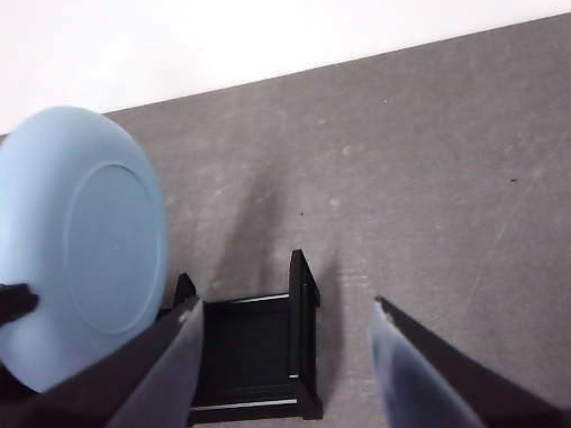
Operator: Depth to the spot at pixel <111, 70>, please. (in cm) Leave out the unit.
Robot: 77.0
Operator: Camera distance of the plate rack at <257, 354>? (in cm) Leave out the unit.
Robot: 46.3
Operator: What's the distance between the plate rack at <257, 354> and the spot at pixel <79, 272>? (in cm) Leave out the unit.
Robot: 21.7
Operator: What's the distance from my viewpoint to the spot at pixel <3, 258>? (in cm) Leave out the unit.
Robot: 25.5
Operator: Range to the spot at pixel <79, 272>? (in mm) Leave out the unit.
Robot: 291
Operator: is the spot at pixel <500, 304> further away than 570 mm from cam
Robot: no
